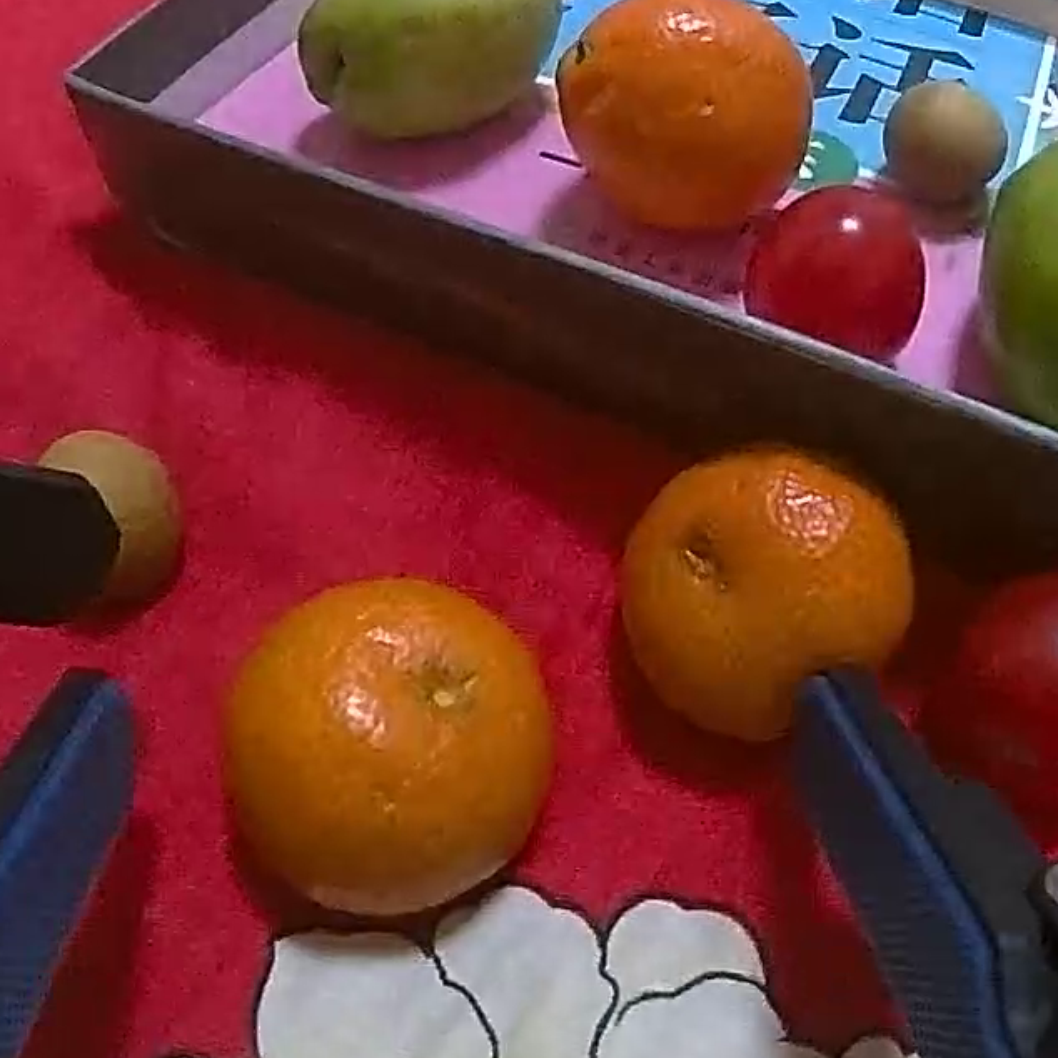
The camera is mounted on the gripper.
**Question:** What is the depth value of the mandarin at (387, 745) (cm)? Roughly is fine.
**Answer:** 11 cm.

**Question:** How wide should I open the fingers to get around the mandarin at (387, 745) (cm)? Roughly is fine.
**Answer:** 4 cm.

